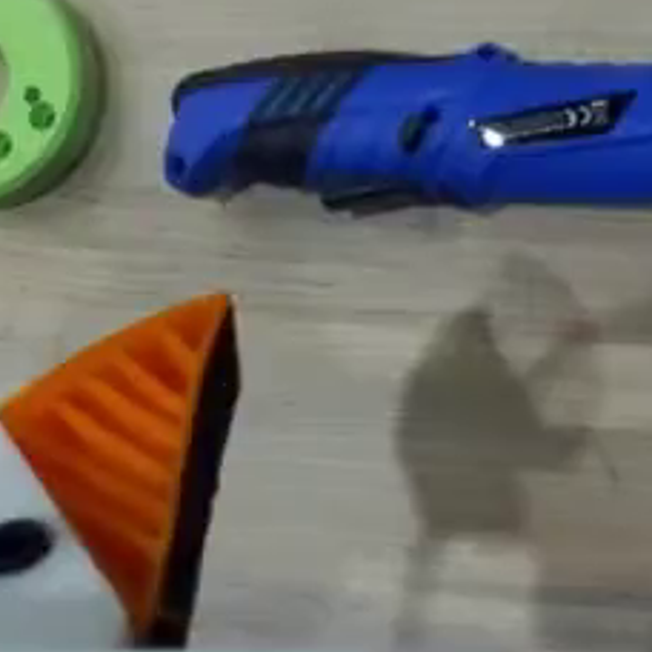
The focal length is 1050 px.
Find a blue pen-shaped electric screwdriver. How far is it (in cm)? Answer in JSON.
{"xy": [381, 130], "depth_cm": 33.9}
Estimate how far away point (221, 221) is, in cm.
38.2
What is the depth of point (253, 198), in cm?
38.1
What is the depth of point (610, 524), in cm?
35.5
